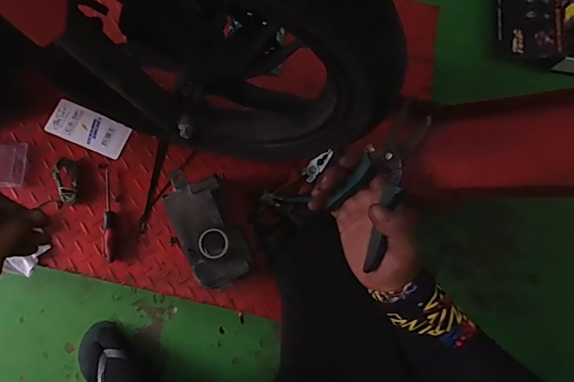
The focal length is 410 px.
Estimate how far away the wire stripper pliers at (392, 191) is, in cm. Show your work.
Edge pixels: (428, 115), (373, 271)
Real size across the view ≈ 15.9 cm
Size in pixels = √((428 - 373)² + (271 - 115)²) = 165 px
Distance from the camera = focal length × real size / size in pixels = 410 × 15.9 / 165 = 39.5 cm
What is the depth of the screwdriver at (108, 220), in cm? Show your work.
Edge pixels: (108, 167), (108, 262)
Real size across the view ≈ 16.6 cm
Size in pixels = 262 - 167 = 95 px
Distance from the camera = focal length × real size / size in pixels = 410 × 16.6 / 95 = 71.6 cm
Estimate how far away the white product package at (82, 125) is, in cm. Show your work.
Edge pixels: (52, 114), (125, 145)
Real size across the view ≈ 14.7 cm
Size in pixels = √((125 - 52)² + (145 - 114)²) = 79 px
Distance from the camera = focal length × real size / size in pixels = 410 × 14.7 / 79 = 76.3 cm
